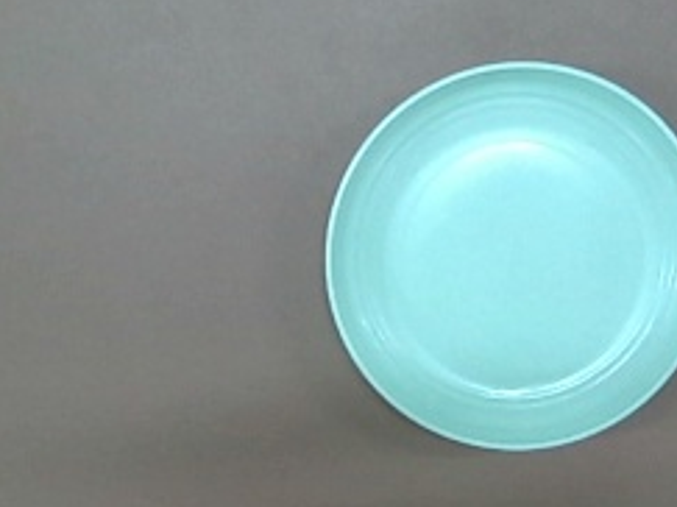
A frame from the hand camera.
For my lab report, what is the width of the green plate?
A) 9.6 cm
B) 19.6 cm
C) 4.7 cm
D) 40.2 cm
B
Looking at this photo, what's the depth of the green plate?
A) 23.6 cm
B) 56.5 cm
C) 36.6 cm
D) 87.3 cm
B
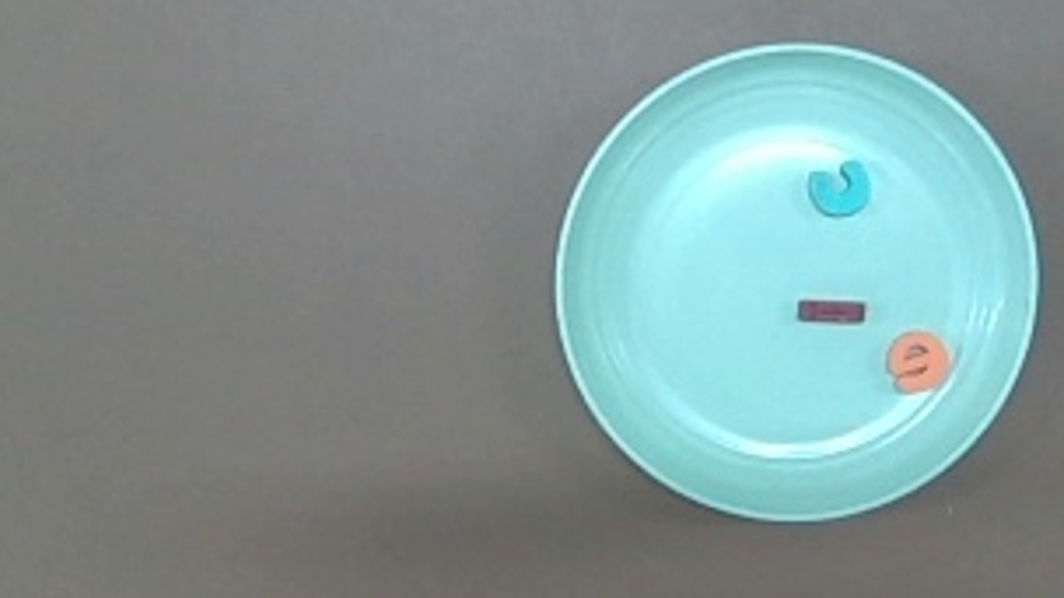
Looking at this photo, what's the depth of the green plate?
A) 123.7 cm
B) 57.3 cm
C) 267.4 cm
B
